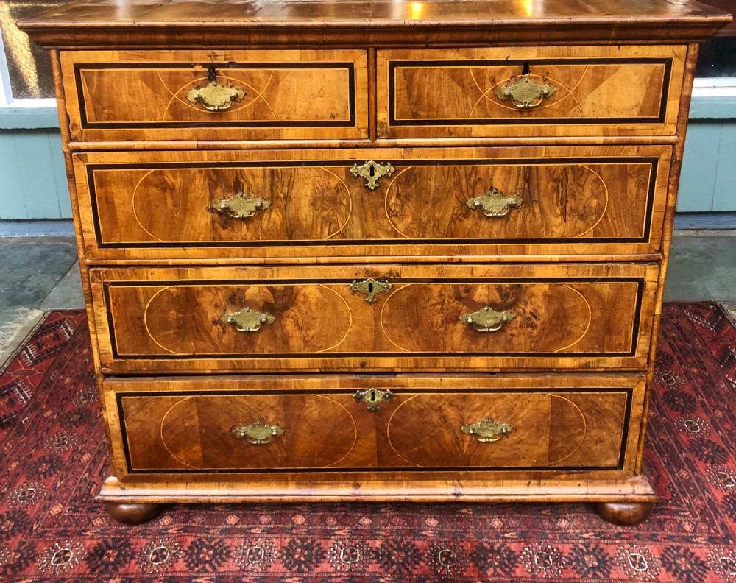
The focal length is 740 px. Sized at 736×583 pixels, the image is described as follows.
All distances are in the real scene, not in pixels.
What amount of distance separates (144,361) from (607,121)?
113cm

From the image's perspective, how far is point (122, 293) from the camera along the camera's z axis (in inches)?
63.9

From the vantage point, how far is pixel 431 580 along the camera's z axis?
1.67 metres

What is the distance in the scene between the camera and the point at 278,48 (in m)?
1.42

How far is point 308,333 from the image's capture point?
167cm

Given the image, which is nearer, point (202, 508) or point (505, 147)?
point (505, 147)

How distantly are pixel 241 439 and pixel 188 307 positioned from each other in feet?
1.18

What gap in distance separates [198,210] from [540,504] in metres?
1.13

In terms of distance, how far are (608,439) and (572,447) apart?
3.4 inches

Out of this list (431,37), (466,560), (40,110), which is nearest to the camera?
(431,37)

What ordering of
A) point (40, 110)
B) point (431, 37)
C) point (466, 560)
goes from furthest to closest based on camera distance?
point (40, 110)
point (466, 560)
point (431, 37)

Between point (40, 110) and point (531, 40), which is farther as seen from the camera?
point (40, 110)

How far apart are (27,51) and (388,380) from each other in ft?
8.14

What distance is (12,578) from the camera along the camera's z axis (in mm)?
1679

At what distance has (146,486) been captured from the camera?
183cm

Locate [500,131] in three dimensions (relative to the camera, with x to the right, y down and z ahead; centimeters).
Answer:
(26, -32, 148)

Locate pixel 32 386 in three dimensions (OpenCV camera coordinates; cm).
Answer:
(-110, 31, 241)

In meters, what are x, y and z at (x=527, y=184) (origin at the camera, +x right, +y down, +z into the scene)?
(0.33, -0.22, 1.52)

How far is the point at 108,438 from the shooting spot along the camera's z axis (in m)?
1.77

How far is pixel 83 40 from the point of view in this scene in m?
1.39

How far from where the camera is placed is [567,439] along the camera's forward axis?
176 cm

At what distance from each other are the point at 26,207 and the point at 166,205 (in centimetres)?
228

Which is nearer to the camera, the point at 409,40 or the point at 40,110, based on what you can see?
the point at 409,40
